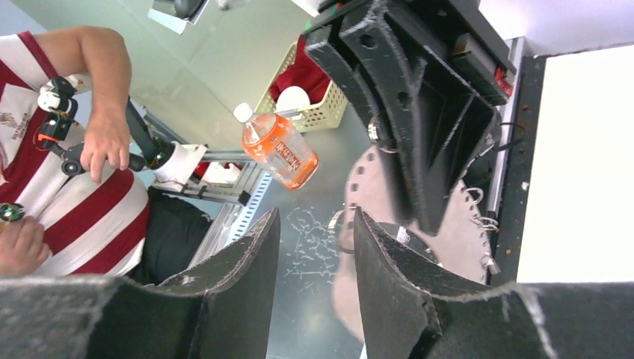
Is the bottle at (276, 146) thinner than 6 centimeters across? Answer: no
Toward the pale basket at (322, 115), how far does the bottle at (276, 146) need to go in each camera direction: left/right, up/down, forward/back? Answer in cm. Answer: right 8.6 centimeters; up 7.8 centimeters; forward 10.9 centimeters
